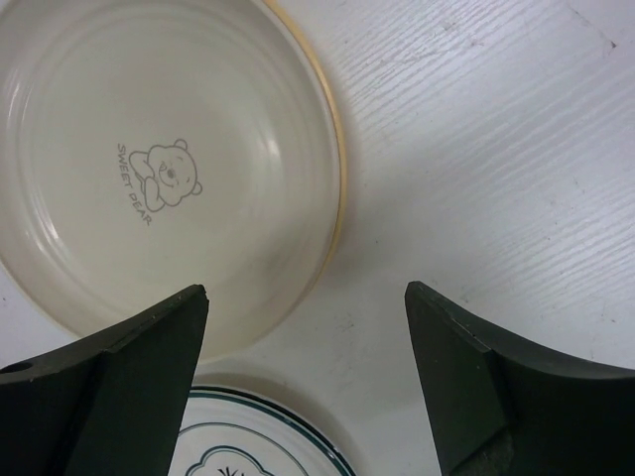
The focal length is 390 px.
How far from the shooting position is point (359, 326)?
0.733ft

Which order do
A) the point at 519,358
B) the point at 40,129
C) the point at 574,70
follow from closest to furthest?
the point at 519,358 < the point at 574,70 < the point at 40,129

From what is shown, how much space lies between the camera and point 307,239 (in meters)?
0.19

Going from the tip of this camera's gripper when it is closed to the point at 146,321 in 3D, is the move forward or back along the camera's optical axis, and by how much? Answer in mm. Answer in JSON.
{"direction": "back", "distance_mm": 45}

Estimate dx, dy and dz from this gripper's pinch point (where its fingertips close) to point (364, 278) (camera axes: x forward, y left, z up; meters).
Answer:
(0.066, -0.030, -0.001)

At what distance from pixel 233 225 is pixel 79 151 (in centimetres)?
9.7

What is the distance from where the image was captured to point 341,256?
0.21 metres

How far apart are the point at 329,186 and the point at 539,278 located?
0.375 feet

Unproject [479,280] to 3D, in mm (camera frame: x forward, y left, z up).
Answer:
(202, -83, -20)

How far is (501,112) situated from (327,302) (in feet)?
0.43

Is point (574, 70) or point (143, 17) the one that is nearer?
point (574, 70)

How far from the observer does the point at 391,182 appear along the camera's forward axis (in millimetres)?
198

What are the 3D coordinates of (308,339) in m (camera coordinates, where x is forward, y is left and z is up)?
(0.233, 0.007, -0.059)

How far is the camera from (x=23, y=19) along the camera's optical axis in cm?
19.8

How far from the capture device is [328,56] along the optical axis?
0.19m

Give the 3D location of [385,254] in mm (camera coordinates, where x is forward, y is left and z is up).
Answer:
(209, -35, -7)

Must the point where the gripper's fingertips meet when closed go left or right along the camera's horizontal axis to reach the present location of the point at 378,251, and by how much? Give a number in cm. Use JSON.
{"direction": "right", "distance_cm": 3.7}

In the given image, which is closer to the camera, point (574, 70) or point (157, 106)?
point (574, 70)

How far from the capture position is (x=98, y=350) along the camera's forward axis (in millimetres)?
84

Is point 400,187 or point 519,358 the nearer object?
point 519,358

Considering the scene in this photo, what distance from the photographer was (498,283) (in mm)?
200

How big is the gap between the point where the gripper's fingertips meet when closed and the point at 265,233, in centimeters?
6.5

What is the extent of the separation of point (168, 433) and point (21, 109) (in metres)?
0.20

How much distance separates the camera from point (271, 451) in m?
0.26

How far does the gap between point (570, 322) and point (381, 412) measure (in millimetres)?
116

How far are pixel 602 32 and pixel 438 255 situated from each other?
0.387 feet

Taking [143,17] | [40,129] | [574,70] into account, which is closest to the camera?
[574,70]
